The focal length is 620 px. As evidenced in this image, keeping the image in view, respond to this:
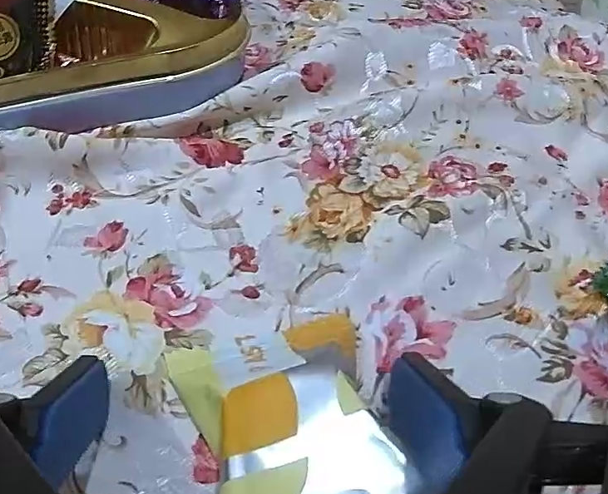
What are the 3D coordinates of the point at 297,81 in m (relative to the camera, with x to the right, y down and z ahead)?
(-0.002, -0.067, 0.245)

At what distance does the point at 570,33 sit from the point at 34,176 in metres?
0.27

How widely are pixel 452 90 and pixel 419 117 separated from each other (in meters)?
0.02

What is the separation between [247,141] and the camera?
23.1 centimetres

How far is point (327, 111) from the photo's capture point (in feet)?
0.79

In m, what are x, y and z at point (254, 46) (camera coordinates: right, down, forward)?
(-0.022, -0.092, 0.272)

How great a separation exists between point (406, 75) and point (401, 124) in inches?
1.28

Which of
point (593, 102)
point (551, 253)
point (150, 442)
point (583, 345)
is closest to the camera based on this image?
point (150, 442)

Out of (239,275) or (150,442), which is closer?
(150,442)

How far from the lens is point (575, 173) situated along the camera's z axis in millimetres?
231

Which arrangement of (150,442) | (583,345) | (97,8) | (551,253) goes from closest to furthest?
(150,442), (583,345), (551,253), (97,8)

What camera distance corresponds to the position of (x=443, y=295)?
0.19 meters

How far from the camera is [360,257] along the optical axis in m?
0.20

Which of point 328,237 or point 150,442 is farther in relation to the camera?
point 328,237

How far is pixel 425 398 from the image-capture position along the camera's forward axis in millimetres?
122

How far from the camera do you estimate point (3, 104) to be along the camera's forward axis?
0.20 metres

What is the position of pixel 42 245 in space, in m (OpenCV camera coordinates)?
(-0.087, 0.000, 0.194)

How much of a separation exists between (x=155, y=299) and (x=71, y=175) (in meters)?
0.07

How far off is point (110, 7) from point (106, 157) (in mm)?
64

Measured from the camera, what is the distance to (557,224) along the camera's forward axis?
21.2 cm

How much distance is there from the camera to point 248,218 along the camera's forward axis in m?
0.21

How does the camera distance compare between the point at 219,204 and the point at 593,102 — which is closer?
the point at 219,204

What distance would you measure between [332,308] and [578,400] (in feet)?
0.26
